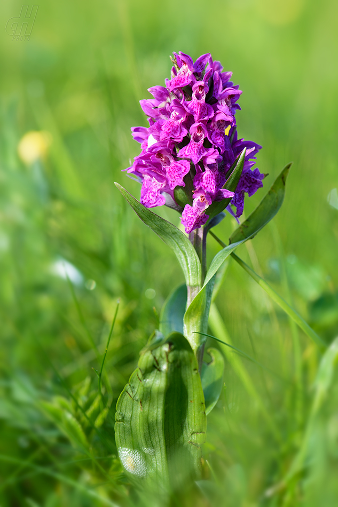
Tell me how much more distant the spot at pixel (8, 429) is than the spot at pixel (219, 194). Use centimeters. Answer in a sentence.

It's 4.8 cm farther away.

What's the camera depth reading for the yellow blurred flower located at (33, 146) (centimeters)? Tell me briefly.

Roughly 30.3 cm from the viewpoint.

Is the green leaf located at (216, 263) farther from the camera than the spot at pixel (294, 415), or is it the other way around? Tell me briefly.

The spot at pixel (294, 415), I'd say.

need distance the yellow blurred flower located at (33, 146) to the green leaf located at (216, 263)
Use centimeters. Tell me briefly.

19.7 cm or so.

